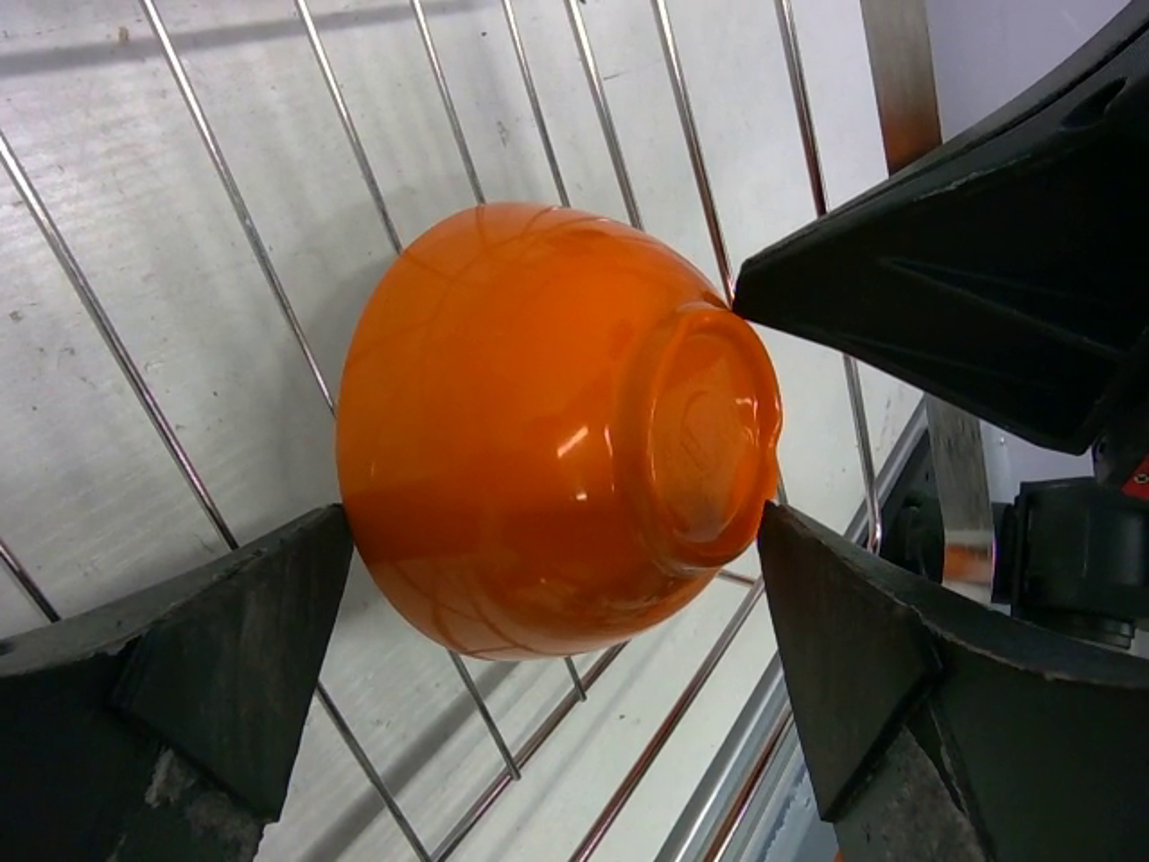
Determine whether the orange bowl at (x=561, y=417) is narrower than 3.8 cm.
No

